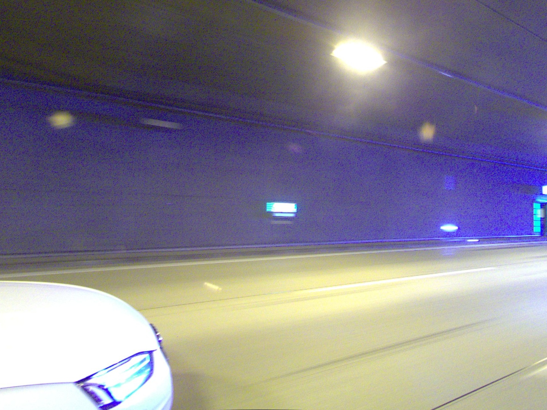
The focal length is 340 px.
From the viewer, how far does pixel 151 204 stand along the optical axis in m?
9.83

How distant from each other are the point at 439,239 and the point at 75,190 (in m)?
14.8

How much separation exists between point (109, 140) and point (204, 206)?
10.7 feet

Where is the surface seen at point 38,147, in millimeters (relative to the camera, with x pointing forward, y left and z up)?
(8357, 5961, 1410)

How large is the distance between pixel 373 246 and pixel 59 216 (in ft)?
34.2

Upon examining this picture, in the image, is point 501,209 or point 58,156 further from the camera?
point 501,209

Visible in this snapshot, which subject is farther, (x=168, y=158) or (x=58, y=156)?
(x=168, y=158)

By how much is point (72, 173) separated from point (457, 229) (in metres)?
17.7

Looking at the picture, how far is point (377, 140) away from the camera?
48.5 ft

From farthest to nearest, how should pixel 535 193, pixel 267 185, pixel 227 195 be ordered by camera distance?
pixel 535 193 → pixel 267 185 → pixel 227 195

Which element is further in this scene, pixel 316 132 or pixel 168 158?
pixel 316 132

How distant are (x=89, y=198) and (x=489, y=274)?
33.7 ft

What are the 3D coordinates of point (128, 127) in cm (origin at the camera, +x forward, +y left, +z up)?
(955, 415, 212)

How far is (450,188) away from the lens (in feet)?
58.1

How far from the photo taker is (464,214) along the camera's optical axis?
18344 mm

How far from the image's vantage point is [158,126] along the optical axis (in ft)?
31.9

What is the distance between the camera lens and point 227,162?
1110 centimetres

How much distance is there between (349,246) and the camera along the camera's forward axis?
12488mm

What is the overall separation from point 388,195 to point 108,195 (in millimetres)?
11463

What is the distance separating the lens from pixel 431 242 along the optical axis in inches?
594

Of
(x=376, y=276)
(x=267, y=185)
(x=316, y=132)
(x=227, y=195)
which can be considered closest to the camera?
(x=376, y=276)

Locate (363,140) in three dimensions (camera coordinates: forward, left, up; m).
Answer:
(14.48, -3.82, 2.62)

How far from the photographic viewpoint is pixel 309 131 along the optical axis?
42.1 ft
